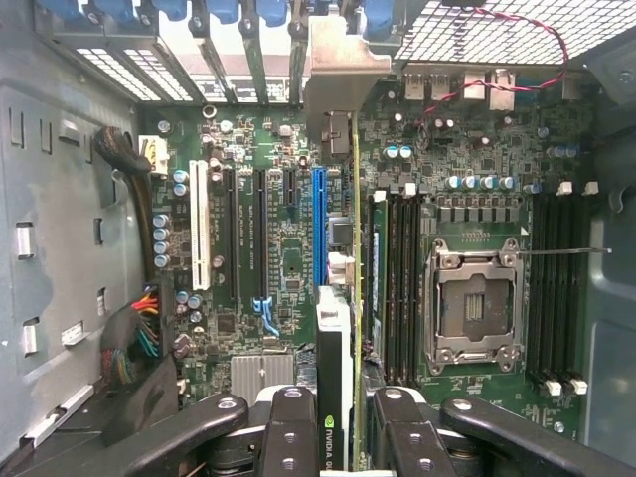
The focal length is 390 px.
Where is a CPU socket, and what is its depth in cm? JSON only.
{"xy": [473, 287], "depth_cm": 28.8}
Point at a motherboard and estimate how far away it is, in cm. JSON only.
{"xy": [469, 188], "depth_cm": 28.1}
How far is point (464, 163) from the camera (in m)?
0.28
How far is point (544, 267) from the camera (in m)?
0.29
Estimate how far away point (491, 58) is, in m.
0.23
